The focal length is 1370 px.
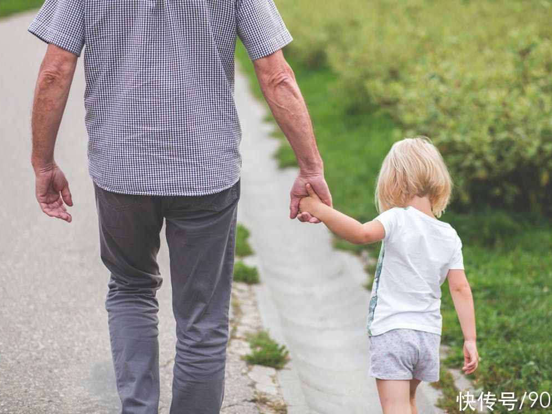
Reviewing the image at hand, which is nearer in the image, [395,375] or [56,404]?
[395,375]

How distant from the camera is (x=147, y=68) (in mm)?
4632

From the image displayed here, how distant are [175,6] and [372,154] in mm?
10299

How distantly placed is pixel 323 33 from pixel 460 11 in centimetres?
380

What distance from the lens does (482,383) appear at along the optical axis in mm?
6876

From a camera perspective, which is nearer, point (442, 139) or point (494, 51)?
point (442, 139)

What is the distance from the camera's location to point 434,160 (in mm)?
5246

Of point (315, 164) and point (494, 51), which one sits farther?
point (494, 51)

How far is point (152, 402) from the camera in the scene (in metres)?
5.19

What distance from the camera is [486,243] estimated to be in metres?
10.7

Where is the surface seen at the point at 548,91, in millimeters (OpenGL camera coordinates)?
(2336, 990, -11696)

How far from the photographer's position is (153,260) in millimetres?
5308

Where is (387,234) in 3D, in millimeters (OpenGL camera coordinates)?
(415, -104, -5099)

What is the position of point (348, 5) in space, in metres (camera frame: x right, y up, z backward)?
(1.36, 3.80, -25.82)

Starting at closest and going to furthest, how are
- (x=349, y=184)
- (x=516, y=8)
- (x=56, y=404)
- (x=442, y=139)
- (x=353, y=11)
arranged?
(x=56, y=404) < (x=442, y=139) < (x=349, y=184) < (x=516, y=8) < (x=353, y=11)

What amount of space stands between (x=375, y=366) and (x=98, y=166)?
4.18ft

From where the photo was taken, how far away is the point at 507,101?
10863 millimetres

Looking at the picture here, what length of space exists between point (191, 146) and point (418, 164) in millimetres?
949

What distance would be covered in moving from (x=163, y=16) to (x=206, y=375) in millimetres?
1384

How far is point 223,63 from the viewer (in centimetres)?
483

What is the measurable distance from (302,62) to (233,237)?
22634 mm

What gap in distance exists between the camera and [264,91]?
497 centimetres

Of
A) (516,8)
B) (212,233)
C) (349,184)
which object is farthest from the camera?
(516,8)
